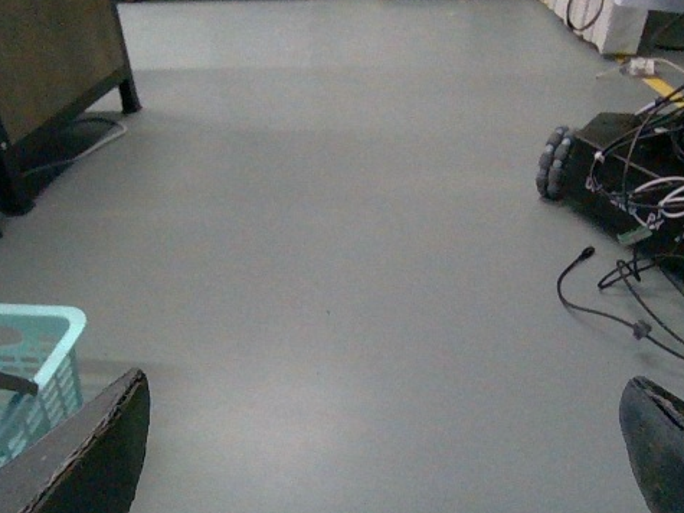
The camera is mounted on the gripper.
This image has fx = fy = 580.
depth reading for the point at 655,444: 8.9 cm
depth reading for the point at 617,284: 98.5 cm
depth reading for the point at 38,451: 7.5 cm
